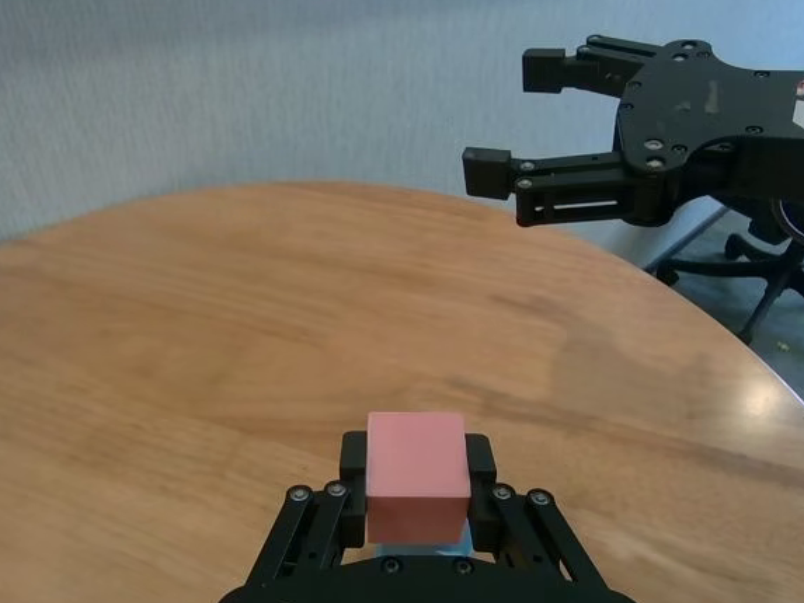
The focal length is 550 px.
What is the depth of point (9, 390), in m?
0.31
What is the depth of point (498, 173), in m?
0.21
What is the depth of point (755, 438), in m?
0.30
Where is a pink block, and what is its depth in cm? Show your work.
Position in the image: (417, 462)
Edge pixels: (418, 412), (418, 543)
Span in the image = 543 - 412 = 131 px
Real span ≈ 4.0 cm
Depth = focal length × real span / span in the image = 550 × 4.0 / 131 = 16.8 cm
